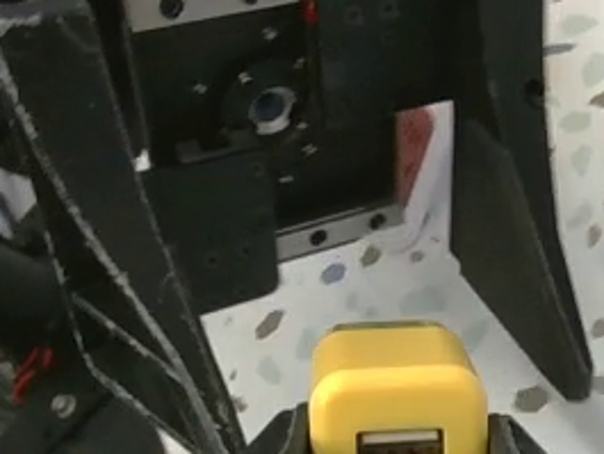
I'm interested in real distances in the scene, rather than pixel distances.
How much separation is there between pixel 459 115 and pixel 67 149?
0.108m

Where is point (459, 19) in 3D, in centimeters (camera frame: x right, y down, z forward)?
(4.2, -5.4, 23.9)

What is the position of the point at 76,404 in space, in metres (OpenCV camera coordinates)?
(-0.133, 0.106, 0.542)

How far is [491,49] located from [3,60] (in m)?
0.114

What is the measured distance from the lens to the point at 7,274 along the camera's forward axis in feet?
1.844

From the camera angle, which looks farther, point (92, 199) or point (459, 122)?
point (459, 122)

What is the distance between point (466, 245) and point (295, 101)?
0.215ft

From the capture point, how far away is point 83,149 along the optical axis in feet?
0.666

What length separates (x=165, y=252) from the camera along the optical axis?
20.8 centimetres

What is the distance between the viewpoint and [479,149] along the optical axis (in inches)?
9.65

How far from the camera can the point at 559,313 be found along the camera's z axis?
0.736 feet

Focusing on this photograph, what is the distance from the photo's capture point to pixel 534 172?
232mm

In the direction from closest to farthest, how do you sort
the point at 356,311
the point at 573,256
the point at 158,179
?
the point at 158,179 → the point at 573,256 → the point at 356,311

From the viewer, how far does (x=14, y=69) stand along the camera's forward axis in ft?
0.643

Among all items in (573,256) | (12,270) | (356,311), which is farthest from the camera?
(12,270)

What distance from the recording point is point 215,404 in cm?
20.0

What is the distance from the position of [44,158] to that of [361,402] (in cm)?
10.6

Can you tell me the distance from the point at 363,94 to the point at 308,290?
0.242m

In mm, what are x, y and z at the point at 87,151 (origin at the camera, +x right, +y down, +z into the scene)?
(-46, -16, 203)

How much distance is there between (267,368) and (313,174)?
22.1 cm

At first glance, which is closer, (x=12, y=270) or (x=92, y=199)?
(x=92, y=199)

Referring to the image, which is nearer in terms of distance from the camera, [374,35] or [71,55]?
[71,55]

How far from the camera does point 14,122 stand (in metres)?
0.206
